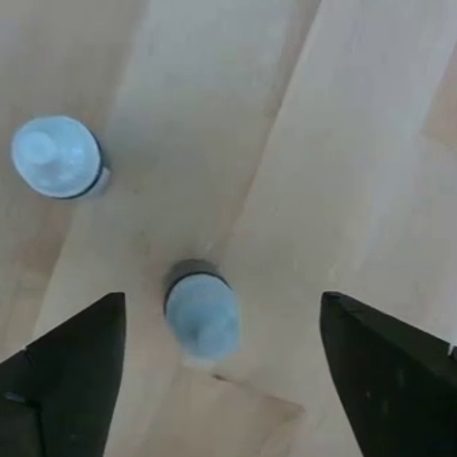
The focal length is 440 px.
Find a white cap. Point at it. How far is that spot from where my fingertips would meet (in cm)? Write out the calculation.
Where the fingertips would meet: at (234, 317), depth ≈ 10.9 cm
White cap: at (55, 148), depth ≈ 8.5 cm
Forward = object depth − fingertip depth = 8.5 − 10.9 = -2.4 cm
Right of the fingertips ≈ -3.7 cm
Down from the fingertips ≈ -3.6 cm
Total distance = √(forward² + right² + down²) = √((-2.4)² + (-3.7)² + (-3.6)²) = 5.7 cm
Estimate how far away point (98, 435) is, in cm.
8.1
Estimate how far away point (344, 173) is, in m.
0.134
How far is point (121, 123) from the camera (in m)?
0.127
